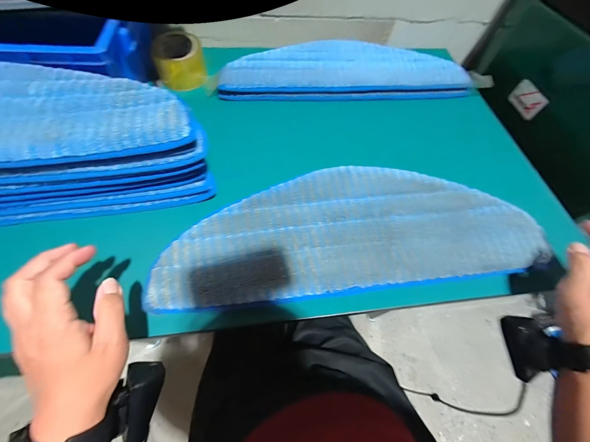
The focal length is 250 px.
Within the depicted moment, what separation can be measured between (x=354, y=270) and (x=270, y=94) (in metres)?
0.39

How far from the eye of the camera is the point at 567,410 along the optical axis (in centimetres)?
26.7

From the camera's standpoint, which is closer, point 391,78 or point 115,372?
point 115,372

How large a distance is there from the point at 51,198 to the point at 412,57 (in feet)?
2.34

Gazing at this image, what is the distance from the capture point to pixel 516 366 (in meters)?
0.31

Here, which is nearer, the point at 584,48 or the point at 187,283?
the point at 187,283

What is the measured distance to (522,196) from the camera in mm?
489

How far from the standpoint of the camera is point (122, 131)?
28.2cm

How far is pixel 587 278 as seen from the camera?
0.27m

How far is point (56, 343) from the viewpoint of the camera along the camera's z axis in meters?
0.18

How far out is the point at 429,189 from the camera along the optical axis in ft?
1.16

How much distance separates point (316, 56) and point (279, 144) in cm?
22.2

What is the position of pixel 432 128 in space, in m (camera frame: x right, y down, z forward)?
(0.325, -0.220, 0.603)

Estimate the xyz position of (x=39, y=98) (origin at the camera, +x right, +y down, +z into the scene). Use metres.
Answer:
(-0.297, -0.143, 0.297)

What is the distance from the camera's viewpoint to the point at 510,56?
1.956 feet

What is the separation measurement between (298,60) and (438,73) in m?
0.30

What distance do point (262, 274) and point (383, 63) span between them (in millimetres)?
539

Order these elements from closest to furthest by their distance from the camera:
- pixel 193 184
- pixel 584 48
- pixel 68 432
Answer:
pixel 68 432 → pixel 193 184 → pixel 584 48

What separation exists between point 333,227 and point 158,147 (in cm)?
22.6

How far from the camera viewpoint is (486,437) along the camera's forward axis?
34.00 inches

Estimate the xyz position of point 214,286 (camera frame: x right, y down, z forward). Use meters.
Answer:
(-0.091, 0.074, 0.288)

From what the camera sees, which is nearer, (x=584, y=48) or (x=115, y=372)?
(x=115, y=372)

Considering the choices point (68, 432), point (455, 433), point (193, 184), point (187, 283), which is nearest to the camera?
point (68, 432)
